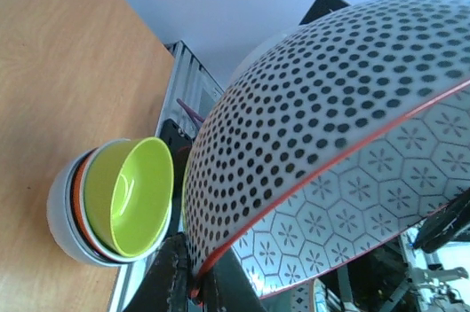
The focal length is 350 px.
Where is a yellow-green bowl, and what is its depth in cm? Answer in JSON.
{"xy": [129, 179], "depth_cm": 37.2}
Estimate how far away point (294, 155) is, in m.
0.060
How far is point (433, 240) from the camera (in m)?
0.124
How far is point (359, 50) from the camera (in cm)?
6.6
